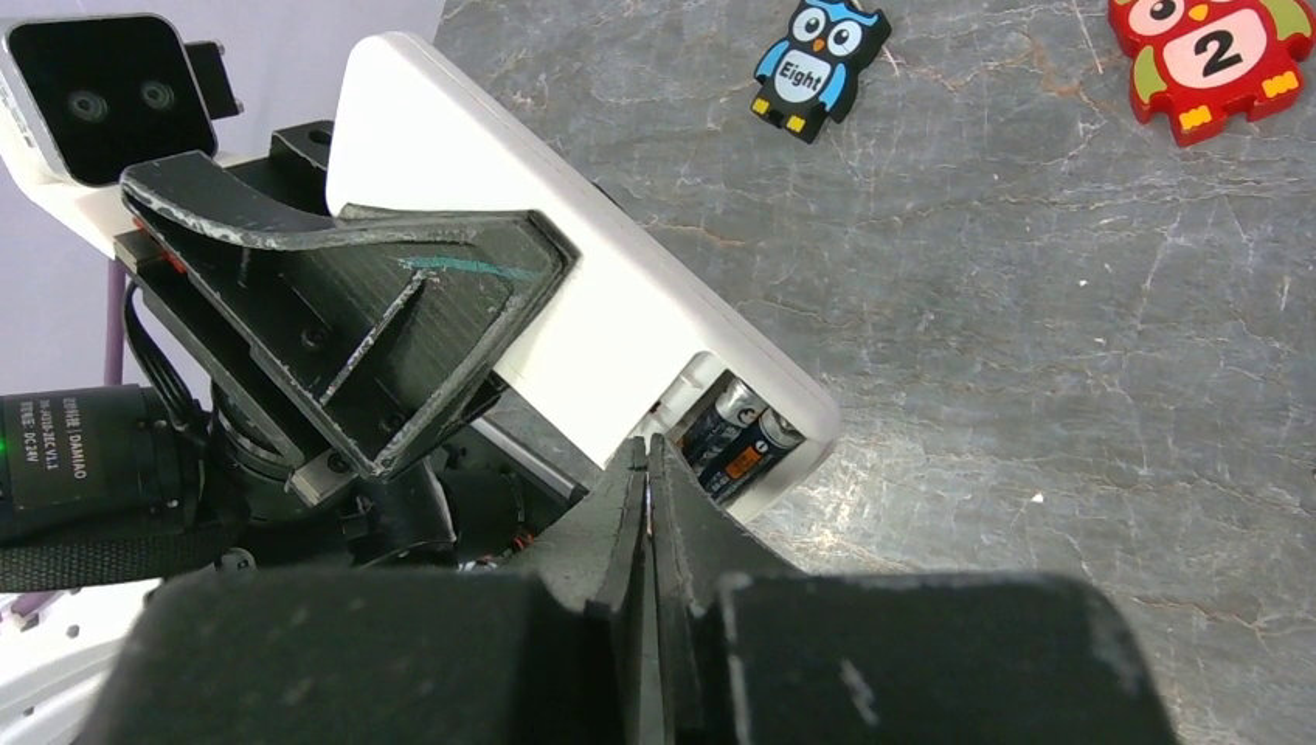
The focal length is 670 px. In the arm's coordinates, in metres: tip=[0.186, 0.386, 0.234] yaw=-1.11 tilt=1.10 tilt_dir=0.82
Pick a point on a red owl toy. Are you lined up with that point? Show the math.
Red owl toy: pixel (1217, 50)
Spot straight below the gripper: (908, 445)
Gap right in the image ≈ 0.126 m
Gap up in the image ≈ 0.151 m
Image right, in the arm's axes = (cos(yaw), sin(yaw)) = (cos(-1.11), sin(-1.11)) = (0.445, -0.896)
Image up, in the arm's axes = (-sin(yaw), cos(yaw)) = (0.896, 0.445)
Move = gap right × image right + gap up × image up = 0.126 × (0.445, -0.896) + 0.151 × (0.896, 0.445) = (0.191, -0.046) m
Target = tip + move = (0.186, 0.386) + (0.191, -0.046) = (0.377, 0.340) m
Length of the move = √(0.191² + (-0.046)²) = 0.196 m
Lined up (within 0.02 m)? 0.196 ≥ 0.02, so no
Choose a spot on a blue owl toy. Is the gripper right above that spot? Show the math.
Blue owl toy: pixel (810, 65)
Spot straight below the gripper: (908, 445)
Gap right in the image ≈ -0.035 m
Gap up in the image ≈ 0.197 m
Image right, in the arm's axes = (cos(yaw), sin(yaw)) = (cos(-1.11), sin(-1.11)) = (0.445, -0.896)
Image up, in the arm's axes = (-sin(yaw), cos(yaw)) = (0.896, 0.445)
Move = gap right × image right + gap up × image up = -0.035 × (0.445, -0.896) + 0.197 × (0.896, 0.445) = (0.161, 0.119) m
Target = tip + move = (0.186, 0.386) + (0.161, 0.119) = (0.347, 0.505) m
Length of the move = √(0.161² + 0.119²) = 0.200 m
Lined up (within 0.02 m)? 0.200 ≥ 0.02, so no
